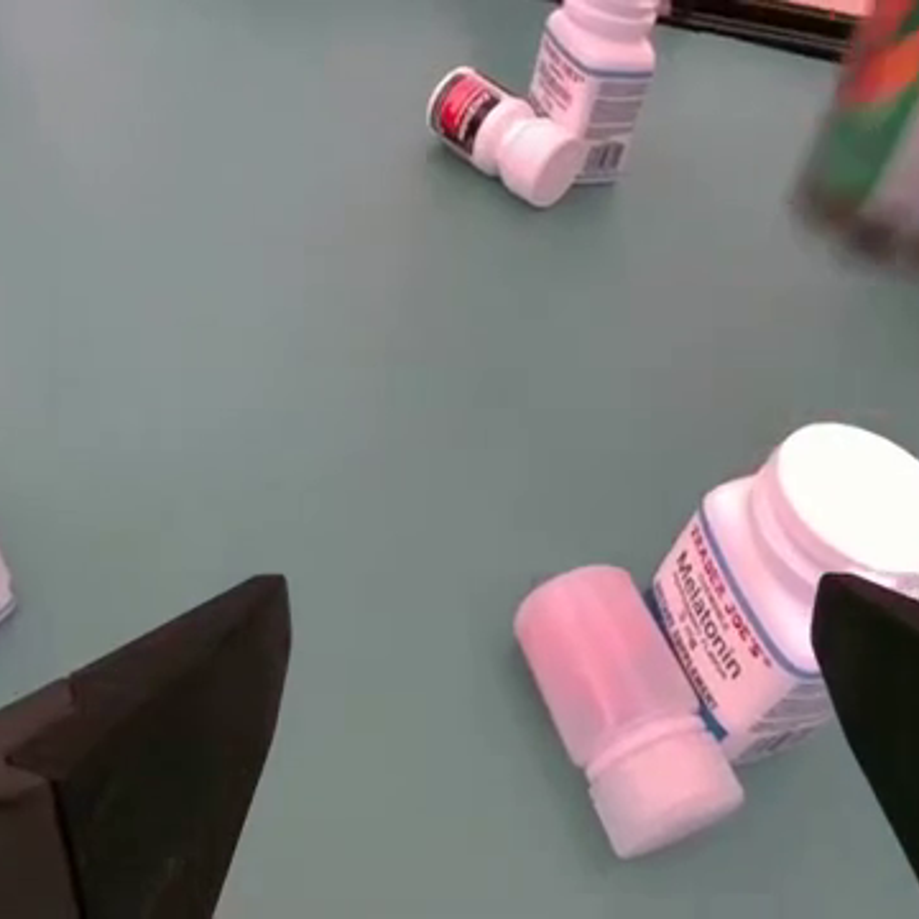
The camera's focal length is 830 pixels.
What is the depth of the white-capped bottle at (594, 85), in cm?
36.8
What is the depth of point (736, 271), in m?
0.359
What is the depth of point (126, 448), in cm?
24.4
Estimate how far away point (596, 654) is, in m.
0.194
